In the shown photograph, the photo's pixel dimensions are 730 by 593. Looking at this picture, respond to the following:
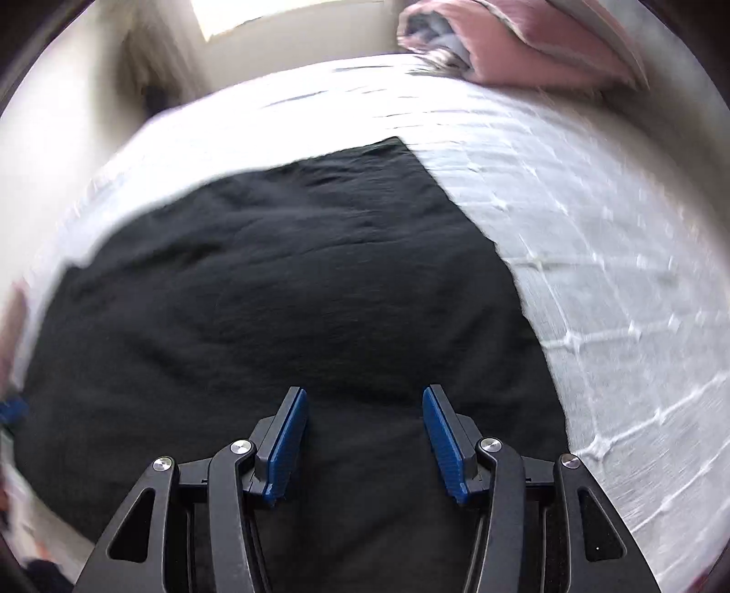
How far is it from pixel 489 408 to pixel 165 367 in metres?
0.182

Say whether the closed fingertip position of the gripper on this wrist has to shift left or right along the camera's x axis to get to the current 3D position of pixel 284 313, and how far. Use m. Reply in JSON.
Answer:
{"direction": "left", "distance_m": 0.046}

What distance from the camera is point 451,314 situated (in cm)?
14.8

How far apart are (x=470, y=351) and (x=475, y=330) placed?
0.043ft

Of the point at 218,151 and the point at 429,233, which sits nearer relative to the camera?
the point at 429,233

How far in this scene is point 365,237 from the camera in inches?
7.16

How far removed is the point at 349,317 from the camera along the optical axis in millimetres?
149

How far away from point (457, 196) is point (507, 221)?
0.049 meters

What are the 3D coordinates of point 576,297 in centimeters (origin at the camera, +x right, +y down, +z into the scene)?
(14.4, -1.6, 15.3)

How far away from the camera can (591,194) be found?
0.214 meters

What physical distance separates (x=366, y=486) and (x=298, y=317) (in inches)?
3.68

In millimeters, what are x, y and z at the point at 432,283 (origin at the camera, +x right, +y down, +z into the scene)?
(39, -21, 158)

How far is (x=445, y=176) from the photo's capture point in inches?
9.27

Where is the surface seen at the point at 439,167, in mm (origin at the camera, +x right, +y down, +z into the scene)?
(75, -153, 246)

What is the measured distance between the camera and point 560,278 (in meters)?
0.162

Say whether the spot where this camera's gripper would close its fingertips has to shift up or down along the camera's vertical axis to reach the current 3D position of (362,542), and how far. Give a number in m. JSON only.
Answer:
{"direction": "down", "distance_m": 0.056}

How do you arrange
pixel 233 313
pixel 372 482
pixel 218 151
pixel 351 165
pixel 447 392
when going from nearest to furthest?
1. pixel 372 482
2. pixel 447 392
3. pixel 233 313
4. pixel 351 165
5. pixel 218 151

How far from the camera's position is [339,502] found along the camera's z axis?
0.335 ft

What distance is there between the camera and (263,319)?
0.153 m

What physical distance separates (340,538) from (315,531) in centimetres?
1.1

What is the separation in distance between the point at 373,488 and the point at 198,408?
9.7 cm

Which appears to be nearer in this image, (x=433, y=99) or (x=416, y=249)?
(x=416, y=249)

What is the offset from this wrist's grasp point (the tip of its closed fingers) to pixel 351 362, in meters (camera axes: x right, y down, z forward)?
(-0.008, -0.016, 0.008)

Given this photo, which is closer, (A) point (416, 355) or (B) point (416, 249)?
(A) point (416, 355)

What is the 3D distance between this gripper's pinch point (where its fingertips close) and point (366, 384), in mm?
7

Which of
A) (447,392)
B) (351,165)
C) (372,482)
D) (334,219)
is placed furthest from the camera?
(351,165)

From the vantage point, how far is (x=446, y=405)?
10.3cm
